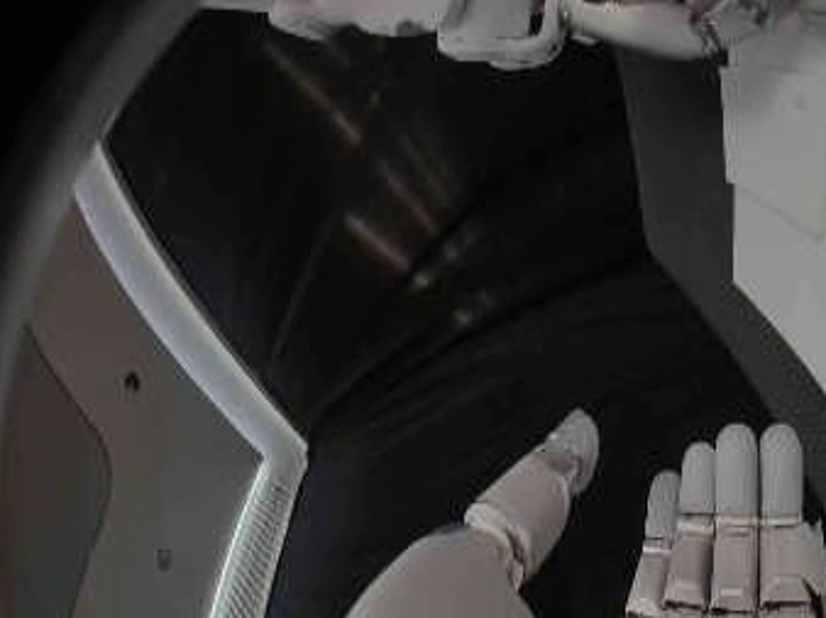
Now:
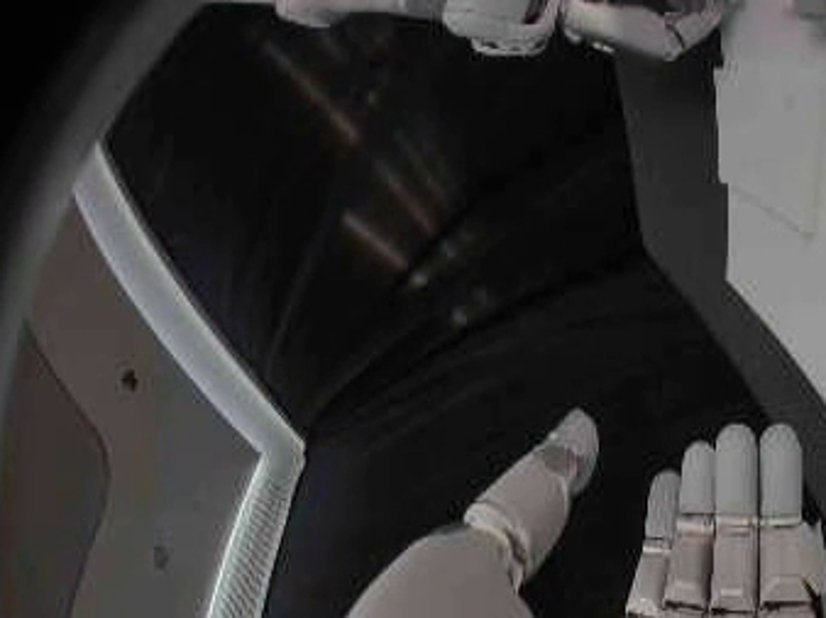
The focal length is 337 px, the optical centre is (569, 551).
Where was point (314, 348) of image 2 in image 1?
[315, 348]
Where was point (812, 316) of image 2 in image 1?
[820, 317]
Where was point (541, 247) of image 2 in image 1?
[543, 248]
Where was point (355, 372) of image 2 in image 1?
[357, 373]
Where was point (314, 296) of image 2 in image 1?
[315, 297]
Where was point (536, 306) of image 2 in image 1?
[538, 306]
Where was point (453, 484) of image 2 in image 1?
[454, 485]
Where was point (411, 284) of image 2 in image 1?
[414, 285]
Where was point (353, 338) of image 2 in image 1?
[354, 339]
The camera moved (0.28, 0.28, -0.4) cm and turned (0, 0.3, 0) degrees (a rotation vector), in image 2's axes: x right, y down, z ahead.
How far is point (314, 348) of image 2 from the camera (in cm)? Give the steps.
Same point in image 1: (315, 348)
Lens distortion: too large to triangulate
Depth ≈ 129.2 cm
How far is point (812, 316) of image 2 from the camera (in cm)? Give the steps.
Same point in image 1: (820, 317)
Lens distortion: too large to triangulate
Depth ≈ 21.0 cm
